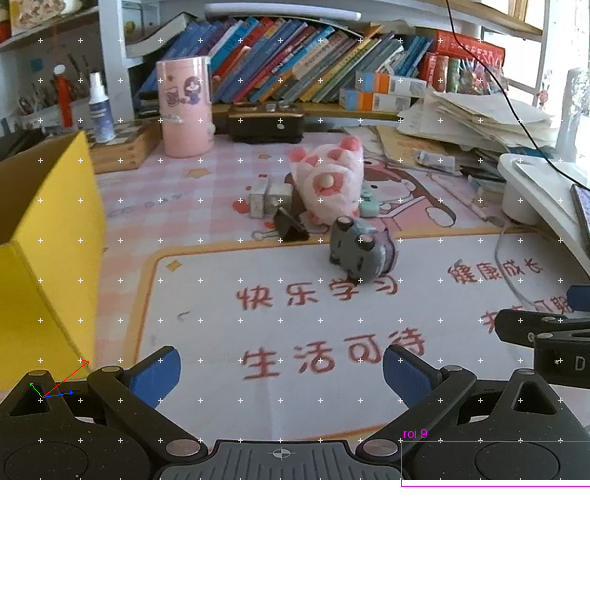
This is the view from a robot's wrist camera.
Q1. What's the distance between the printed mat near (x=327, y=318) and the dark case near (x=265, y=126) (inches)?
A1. I'd say 15.5 in.

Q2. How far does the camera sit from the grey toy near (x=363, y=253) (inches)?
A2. About 10.4 in from the camera.

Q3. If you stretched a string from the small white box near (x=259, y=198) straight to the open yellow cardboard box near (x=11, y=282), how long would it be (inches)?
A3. 9.9 in or so.

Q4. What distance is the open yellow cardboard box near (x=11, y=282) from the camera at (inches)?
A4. 5.1 in or so.

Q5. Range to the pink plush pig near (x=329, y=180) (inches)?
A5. It's roughly 12.4 in from the lens.

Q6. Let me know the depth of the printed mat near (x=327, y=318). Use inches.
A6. 9.8 in or so.

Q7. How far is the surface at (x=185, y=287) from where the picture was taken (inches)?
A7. About 10.6 in from the camera.

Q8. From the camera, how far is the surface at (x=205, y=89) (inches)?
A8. It's 18.5 in away.

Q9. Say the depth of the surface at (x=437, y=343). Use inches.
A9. Roughly 9.0 in.

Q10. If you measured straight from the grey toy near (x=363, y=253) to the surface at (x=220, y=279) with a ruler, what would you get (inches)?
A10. ~4.7 in

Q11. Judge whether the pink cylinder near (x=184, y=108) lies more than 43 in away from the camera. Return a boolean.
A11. False

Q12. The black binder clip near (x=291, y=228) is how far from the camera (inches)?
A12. 12.6 in or so.

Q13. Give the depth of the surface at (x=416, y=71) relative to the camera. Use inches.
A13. Maybe 25.8 in.

